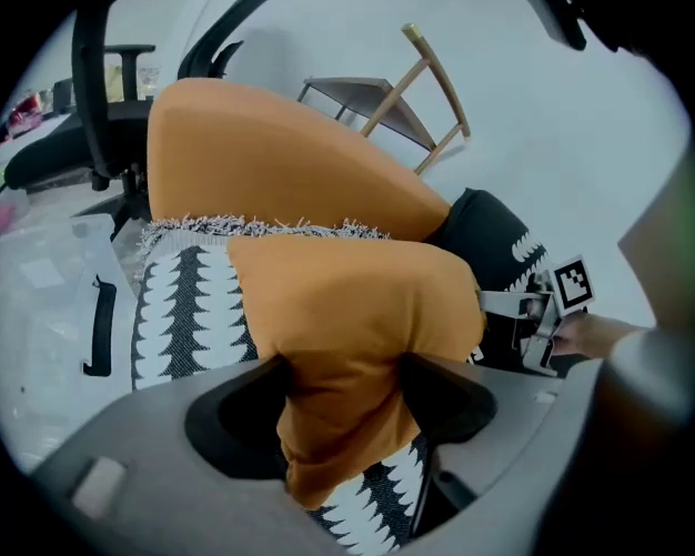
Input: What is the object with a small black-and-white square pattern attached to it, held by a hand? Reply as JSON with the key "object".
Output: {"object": "gripper"}
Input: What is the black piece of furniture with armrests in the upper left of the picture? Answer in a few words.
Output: A black office chair
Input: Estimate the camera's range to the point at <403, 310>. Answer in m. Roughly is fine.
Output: Its depth is about 0.09m.
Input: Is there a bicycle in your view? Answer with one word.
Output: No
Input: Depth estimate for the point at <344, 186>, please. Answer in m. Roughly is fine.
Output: 0.20m or so.
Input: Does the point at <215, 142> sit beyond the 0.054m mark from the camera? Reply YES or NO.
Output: YES
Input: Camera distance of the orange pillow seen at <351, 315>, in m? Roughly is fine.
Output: It's roughly 0.08m from the lens.
